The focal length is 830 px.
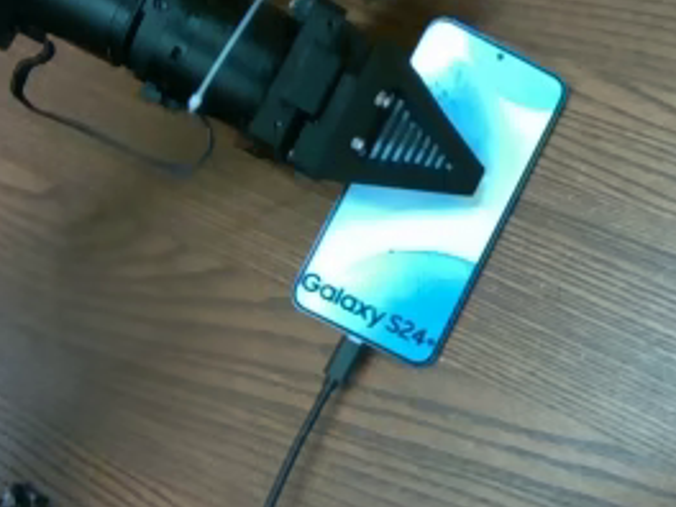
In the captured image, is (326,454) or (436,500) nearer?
(436,500)

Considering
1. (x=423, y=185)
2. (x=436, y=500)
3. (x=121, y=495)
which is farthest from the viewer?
(x=121, y=495)

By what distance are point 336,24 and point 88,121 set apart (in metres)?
0.246

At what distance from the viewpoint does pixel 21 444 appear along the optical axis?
0.501m

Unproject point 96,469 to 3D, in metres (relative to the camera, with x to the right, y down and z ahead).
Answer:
(-0.126, 0.116, 0.477)

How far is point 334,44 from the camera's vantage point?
33.1 centimetres

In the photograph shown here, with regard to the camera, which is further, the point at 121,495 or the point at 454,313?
the point at 121,495

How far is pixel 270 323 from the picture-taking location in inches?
17.64

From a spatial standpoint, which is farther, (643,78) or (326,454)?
(326,454)

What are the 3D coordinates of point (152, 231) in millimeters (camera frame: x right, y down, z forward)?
(-100, -13, 491)

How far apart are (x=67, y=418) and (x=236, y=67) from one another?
0.247 m

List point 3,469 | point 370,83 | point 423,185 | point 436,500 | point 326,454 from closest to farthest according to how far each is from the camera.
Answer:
point 370,83 < point 423,185 < point 436,500 < point 326,454 < point 3,469

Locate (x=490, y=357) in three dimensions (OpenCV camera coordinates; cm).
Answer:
(7.4, 5.0, 39.3)

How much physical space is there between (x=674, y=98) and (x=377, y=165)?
0.150 meters

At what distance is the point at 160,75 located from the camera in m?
0.347

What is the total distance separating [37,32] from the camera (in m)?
0.352

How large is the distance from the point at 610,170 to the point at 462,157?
7.7cm

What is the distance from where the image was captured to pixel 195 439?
17.86 inches

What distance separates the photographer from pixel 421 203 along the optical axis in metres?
0.412

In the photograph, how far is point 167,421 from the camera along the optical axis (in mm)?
463

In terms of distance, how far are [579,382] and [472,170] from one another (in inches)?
4.33

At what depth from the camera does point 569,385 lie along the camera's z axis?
1.227 ft

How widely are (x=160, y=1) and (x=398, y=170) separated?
0.114m
